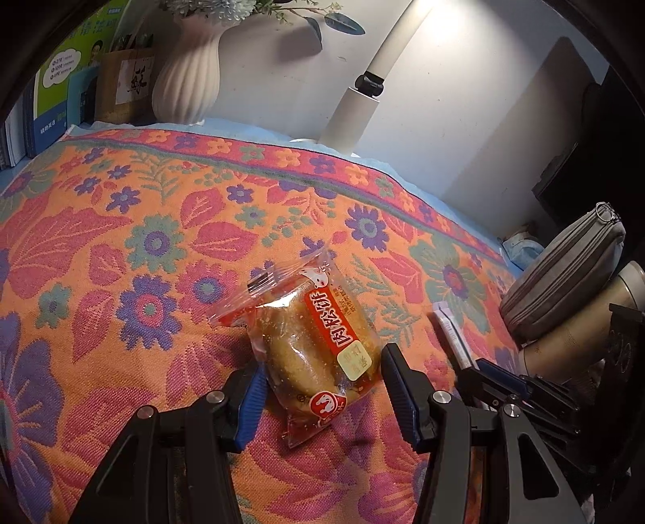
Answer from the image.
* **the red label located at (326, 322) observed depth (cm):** 10.2
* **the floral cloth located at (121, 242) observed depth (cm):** 11.7
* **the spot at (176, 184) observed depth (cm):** 16.7
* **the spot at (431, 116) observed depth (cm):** 31.3
